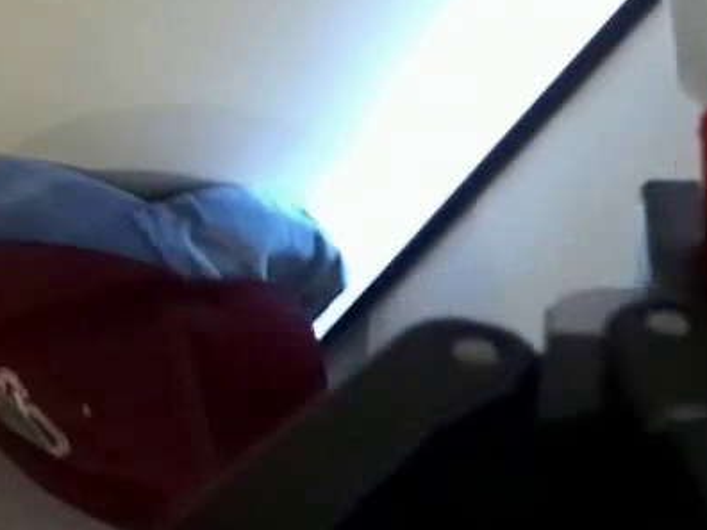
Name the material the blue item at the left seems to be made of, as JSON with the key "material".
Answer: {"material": "fabric"}
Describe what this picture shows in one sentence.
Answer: A blurry, tilted close-up shows dark gripper parts at the lower right, dark red and blue fabric at the left, and a bright, dark-edged panel against a pale background.
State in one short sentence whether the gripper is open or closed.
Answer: I can't tell for sure whether the gripper is open or closed, as its dark parts are blurry and only partly in view.
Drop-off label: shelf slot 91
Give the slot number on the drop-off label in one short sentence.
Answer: The slot number is 91.
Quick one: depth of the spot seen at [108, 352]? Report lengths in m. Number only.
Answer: 0.734
